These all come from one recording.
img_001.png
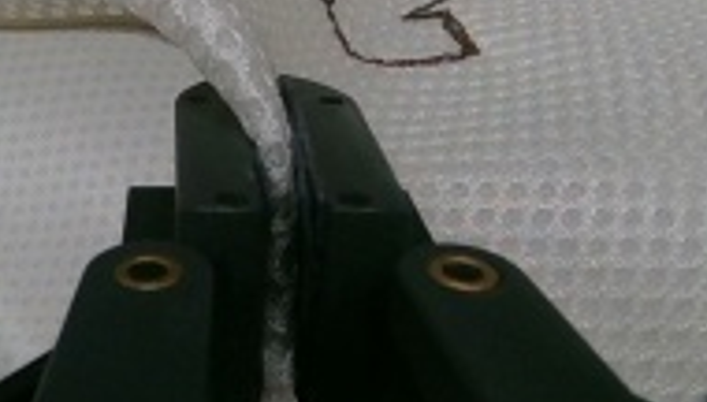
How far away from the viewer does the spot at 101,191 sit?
14.7 centimetres.
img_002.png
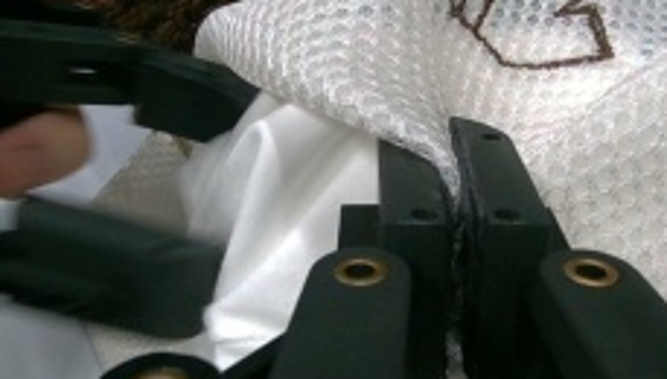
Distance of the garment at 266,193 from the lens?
13.0 centimetres.
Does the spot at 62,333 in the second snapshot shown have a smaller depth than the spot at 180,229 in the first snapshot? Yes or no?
No.
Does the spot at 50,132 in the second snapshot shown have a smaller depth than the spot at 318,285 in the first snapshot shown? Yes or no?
No.
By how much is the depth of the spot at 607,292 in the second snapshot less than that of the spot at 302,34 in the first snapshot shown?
10.4 centimetres.
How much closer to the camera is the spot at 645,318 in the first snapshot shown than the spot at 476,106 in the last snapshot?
2.9 centimetres.
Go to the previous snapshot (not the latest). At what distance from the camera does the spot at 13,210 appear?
15.3 centimetres.
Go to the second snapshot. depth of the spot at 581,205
12.4 centimetres.
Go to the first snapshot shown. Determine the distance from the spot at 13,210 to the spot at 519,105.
10.2 centimetres.
